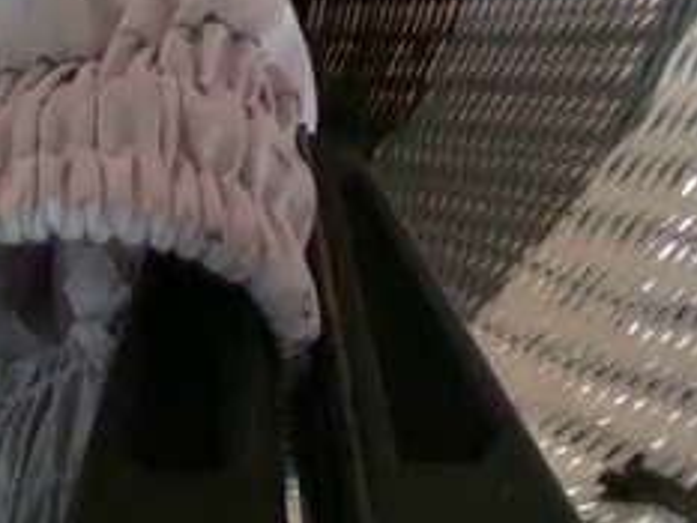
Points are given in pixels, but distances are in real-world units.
The estimated distance from the point at 435,16 to the point at 566,449 is 35.6 cm.
The depth of the point at 435,16 is 63.5 cm.
The point at 566,449 and the point at 620,94 differ in depth, and the closer of them is the point at 566,449.
The estimated distance from the point at 620,94 to the point at 522,315 is 14.3 cm.
Looking through the camera, the point at 659,100 is about 49.2 cm away.
